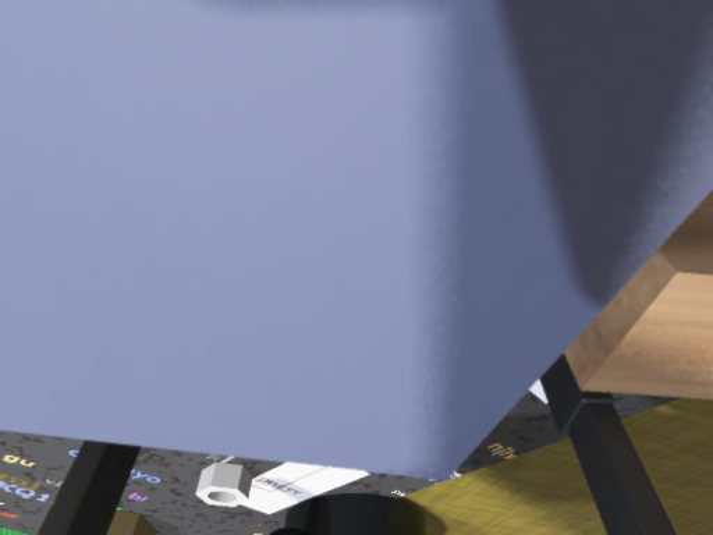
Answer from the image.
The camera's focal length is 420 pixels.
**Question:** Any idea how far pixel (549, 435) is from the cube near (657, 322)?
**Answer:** It's about 4.3 in.

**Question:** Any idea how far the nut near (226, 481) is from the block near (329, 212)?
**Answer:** It's about 7.2 in.

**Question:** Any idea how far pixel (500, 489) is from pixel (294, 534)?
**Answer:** It's about 3.9 in.

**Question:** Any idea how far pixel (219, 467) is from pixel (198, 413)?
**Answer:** It's about 6.1 in.

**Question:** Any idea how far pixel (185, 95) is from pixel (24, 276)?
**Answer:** It's about 0.9 in.

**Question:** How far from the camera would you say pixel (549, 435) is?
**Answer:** Roughly 6.5 in.

